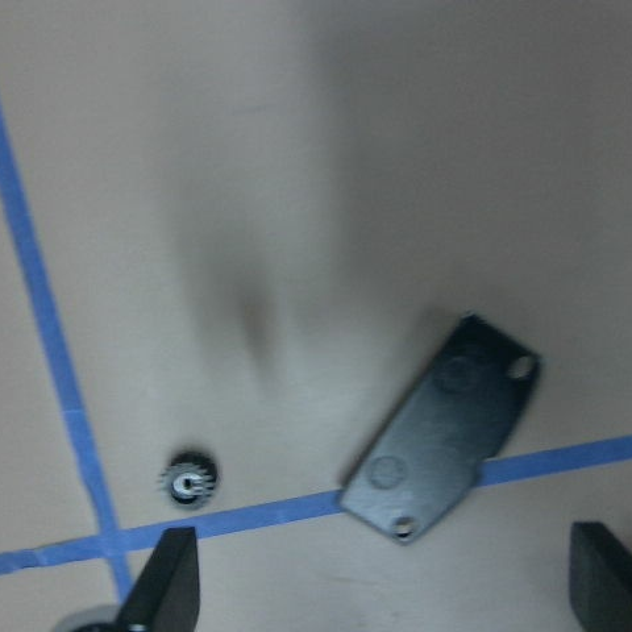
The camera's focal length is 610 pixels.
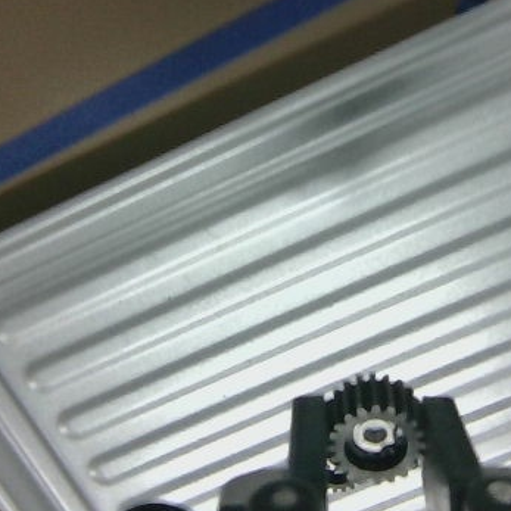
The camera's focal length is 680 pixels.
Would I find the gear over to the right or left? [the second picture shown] Right.
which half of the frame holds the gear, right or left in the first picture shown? Left.
